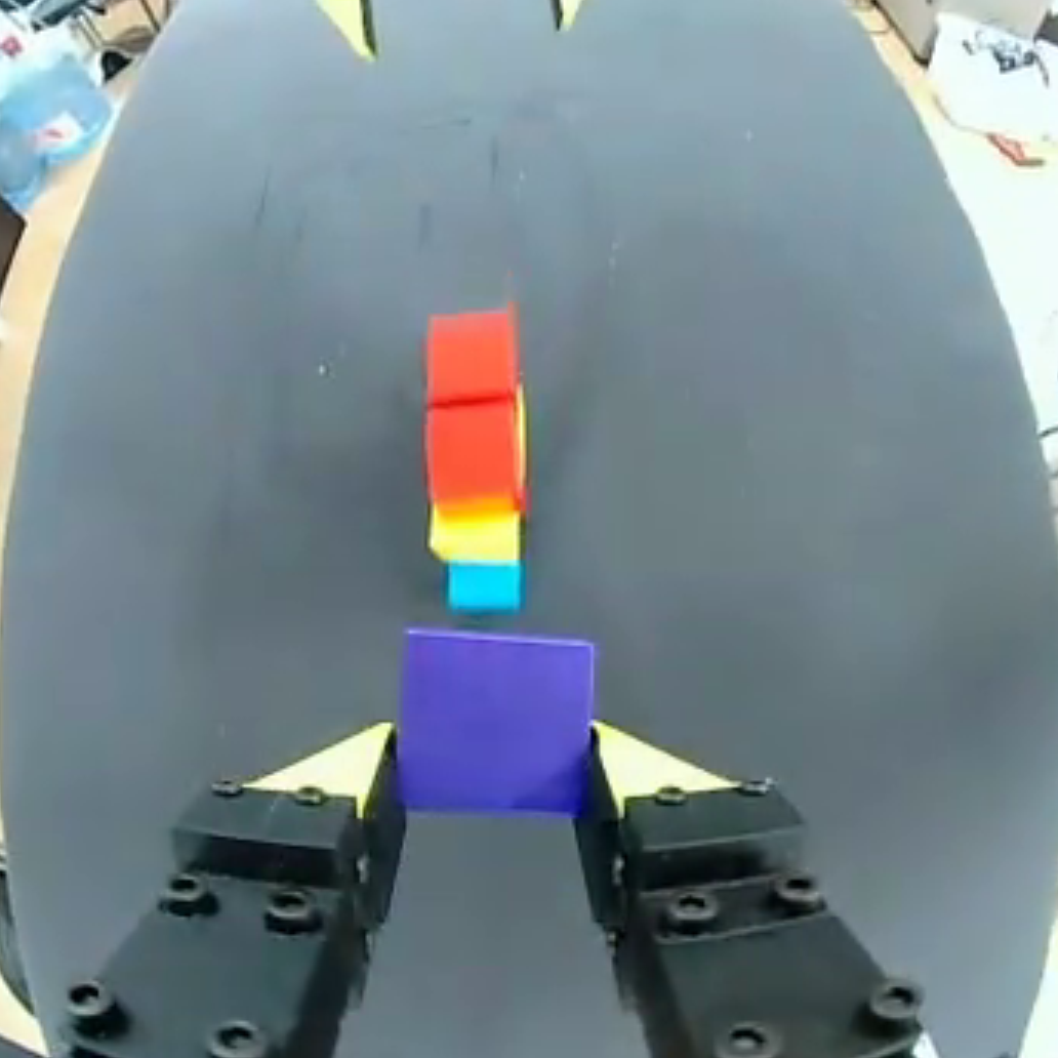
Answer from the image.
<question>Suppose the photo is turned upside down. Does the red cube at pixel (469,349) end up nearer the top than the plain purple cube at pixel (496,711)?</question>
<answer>no</answer>
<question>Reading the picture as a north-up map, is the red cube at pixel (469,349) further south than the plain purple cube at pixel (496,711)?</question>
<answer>no</answer>
